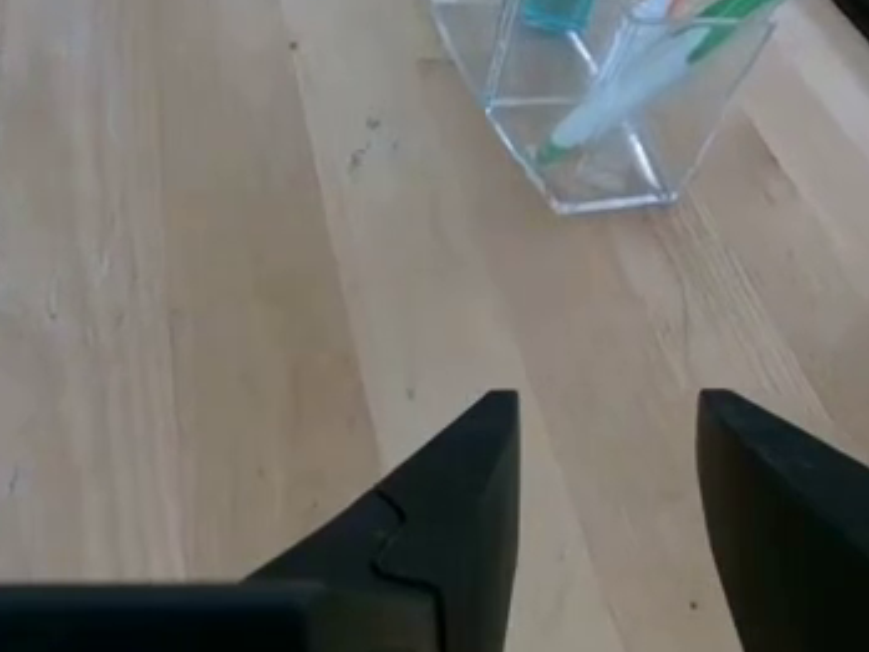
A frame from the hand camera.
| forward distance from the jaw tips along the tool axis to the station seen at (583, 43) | 27.0 cm |
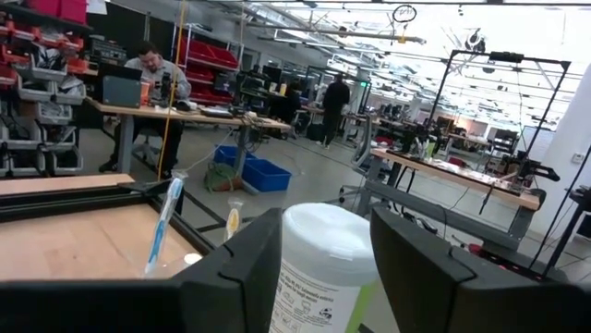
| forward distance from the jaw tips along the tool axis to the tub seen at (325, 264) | 10.8 cm |
